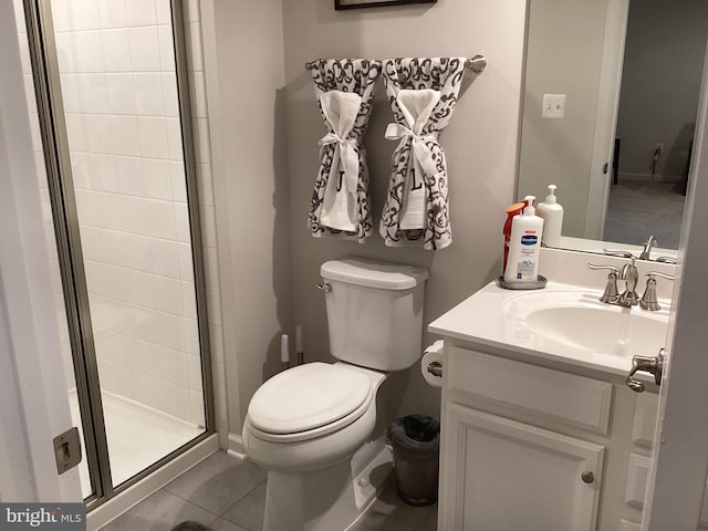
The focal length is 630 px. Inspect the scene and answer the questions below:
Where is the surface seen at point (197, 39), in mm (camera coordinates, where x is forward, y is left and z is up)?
(2121, 526, 760)

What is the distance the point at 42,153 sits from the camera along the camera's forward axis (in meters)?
1.95

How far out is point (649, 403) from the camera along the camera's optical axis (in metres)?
1.38

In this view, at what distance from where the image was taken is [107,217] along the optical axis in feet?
8.05

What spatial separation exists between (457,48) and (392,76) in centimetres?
22

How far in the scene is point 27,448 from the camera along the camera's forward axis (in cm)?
80

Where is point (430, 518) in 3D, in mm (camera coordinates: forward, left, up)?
(2150, -262, -861)

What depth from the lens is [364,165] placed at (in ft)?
7.19

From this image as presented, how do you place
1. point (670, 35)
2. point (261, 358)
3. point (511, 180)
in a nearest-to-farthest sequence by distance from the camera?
1. point (670, 35)
2. point (511, 180)
3. point (261, 358)

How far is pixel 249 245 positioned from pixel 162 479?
92 centimetres

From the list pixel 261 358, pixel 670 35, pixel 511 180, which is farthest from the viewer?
pixel 261 358

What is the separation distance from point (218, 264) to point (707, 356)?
189cm

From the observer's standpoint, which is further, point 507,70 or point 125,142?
point 125,142

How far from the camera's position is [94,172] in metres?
2.35

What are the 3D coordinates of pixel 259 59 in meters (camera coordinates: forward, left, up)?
(2.25, 0.34, 0.73)

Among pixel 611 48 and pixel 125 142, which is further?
pixel 125 142

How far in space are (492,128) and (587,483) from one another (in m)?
1.08

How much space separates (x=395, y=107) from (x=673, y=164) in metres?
0.83

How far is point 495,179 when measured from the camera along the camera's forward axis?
2.03 m

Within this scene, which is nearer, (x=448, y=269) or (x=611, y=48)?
(x=611, y=48)

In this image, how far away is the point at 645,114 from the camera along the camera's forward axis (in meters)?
1.76

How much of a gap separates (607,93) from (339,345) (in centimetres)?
121

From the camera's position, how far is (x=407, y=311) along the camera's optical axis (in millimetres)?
2172
